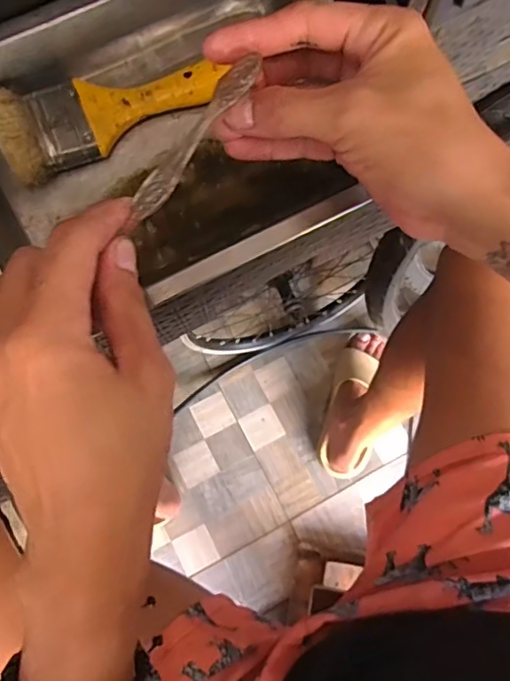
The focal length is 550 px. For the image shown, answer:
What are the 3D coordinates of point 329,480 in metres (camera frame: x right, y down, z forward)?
(0.140, 0.263, 1.034)

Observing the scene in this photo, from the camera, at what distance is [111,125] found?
34.7 cm

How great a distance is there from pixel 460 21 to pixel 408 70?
379 mm

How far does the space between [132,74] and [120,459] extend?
0.277m

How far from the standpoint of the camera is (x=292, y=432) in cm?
104.7

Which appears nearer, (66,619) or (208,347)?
(66,619)

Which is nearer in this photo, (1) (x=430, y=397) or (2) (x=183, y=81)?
(2) (x=183, y=81)

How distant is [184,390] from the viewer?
1.067 metres

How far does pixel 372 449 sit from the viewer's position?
102.7cm

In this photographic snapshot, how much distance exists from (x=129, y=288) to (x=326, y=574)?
0.817m

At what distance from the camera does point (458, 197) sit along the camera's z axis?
23.9cm

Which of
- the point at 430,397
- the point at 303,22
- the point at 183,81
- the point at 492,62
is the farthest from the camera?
the point at 492,62

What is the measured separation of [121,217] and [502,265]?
0.181m

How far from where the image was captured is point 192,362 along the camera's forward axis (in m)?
1.078

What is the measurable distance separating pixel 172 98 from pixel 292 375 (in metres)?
0.764

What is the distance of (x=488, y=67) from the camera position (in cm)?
66.8

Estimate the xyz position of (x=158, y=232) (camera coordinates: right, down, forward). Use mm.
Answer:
(-62, -70, 355)

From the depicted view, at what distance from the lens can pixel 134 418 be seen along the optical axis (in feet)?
0.728

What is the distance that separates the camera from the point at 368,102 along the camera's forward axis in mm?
240

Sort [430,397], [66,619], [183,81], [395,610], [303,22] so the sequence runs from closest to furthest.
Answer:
[66,619], [303,22], [183,81], [395,610], [430,397]

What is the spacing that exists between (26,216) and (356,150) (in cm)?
21.5

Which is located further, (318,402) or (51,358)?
(318,402)

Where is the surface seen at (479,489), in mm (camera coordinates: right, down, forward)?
(196, 130, 478)
